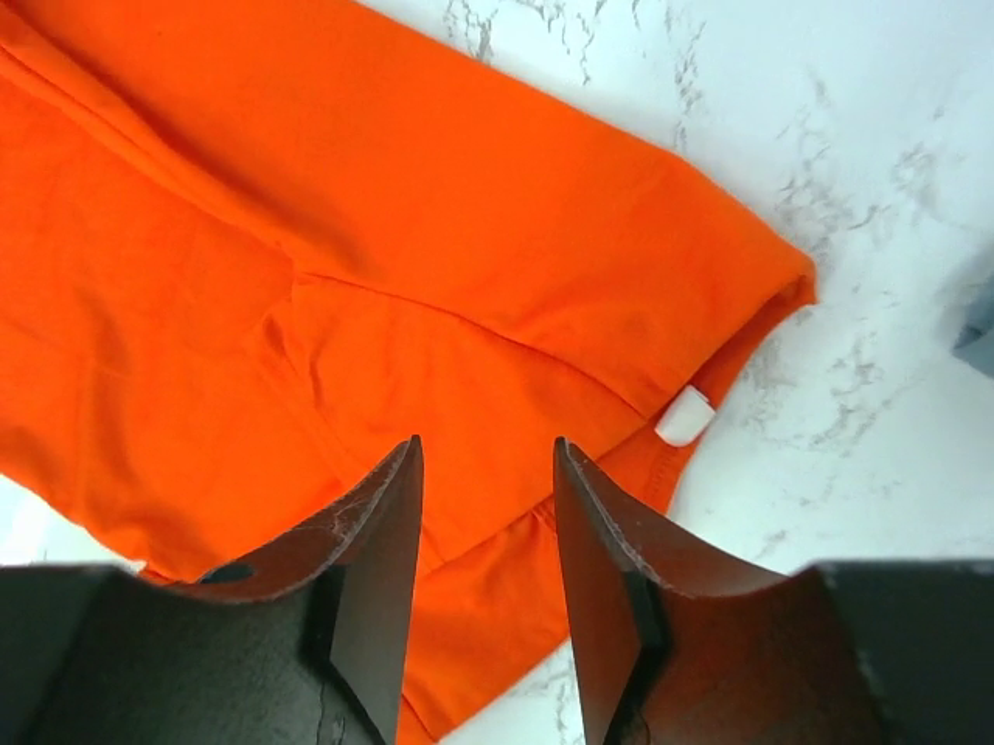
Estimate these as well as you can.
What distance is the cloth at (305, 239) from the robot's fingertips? Roughly 187 millimeters.
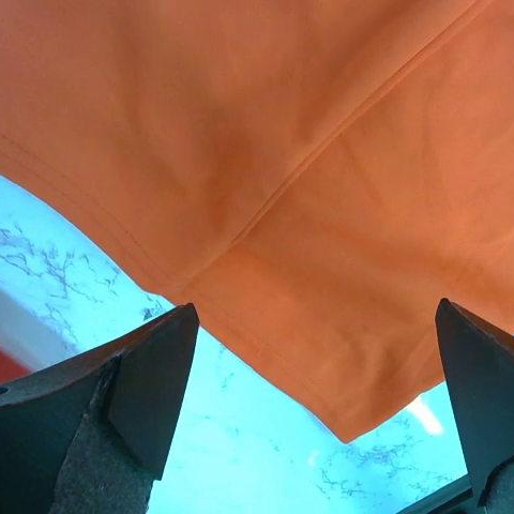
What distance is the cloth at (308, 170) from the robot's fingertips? Roughly 93 millimeters.
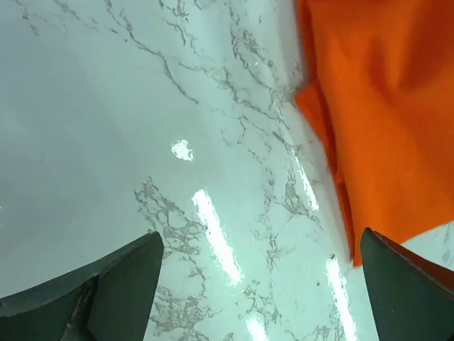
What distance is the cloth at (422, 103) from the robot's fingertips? Roughly 149 millimeters.
